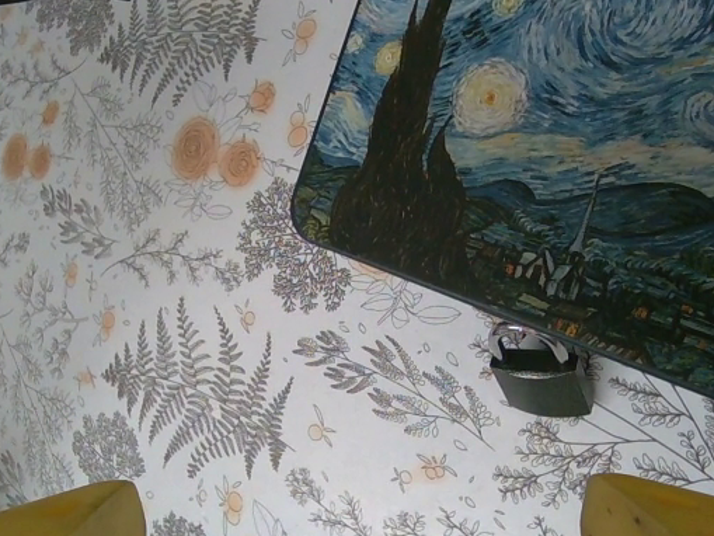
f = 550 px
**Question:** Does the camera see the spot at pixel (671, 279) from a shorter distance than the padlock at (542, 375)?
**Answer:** yes

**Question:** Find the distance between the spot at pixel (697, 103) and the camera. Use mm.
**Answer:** 137 millimetres

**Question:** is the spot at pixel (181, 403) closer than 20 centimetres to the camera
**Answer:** no

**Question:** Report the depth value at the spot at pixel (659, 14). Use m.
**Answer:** 0.144 metres

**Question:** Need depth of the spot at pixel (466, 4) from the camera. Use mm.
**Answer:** 173 millimetres

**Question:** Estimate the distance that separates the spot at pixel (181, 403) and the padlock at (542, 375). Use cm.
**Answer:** 21.7 centimetres

